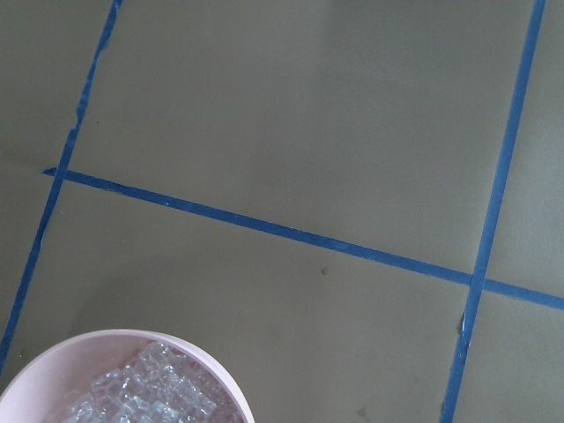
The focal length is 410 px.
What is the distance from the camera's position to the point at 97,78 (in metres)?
0.41

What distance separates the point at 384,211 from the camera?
0.37 metres

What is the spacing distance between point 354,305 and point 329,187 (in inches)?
4.28

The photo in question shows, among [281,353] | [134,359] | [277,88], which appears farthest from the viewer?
[277,88]

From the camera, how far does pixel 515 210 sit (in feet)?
1.18

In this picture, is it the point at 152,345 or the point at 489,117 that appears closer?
the point at 152,345

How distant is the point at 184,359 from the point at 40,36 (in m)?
0.36

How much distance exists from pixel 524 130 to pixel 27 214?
47.4 centimetres

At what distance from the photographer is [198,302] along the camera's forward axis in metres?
0.37

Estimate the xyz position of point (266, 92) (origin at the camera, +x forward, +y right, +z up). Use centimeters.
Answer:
(39.1, -1.6, 11.3)

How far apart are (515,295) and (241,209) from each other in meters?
0.25

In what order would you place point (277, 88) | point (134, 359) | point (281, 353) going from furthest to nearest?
point (277, 88)
point (281, 353)
point (134, 359)

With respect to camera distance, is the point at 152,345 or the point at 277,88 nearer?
the point at 152,345

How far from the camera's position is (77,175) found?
0.40m

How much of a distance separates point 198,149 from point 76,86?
0.14m

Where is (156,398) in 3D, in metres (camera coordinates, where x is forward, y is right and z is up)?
(0.323, -0.100, -0.150)

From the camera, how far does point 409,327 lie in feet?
1.17

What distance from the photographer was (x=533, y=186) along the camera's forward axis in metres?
0.36

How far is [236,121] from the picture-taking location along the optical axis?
1.279 feet

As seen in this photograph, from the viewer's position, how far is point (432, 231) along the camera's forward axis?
0.36 m

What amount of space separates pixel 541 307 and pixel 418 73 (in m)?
0.23

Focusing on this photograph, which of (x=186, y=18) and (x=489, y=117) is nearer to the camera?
(x=489, y=117)

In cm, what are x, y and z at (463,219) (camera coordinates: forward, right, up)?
(36.2, 16.1, -0.9)
